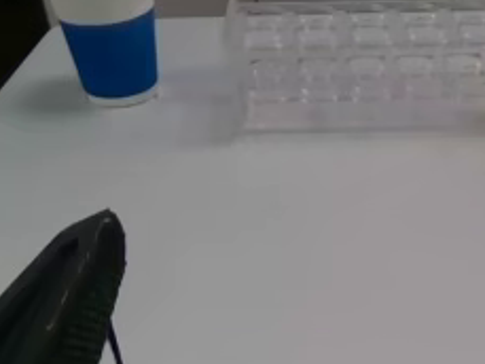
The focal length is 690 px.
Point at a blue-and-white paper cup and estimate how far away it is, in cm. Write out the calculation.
Pixel: (104, 13)
Edge pixels: (64, 35), (153, 31)
Size in pixels = √((153 - 64)² + (35 - 31)²) = 89 px
Real size ≈ 6.3 cm
Depth = focal length × real size / size in pixels = 690 × 6.3 / 89 = 48.8 cm
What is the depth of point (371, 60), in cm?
46.4
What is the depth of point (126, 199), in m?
0.43
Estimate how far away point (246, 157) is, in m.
0.47
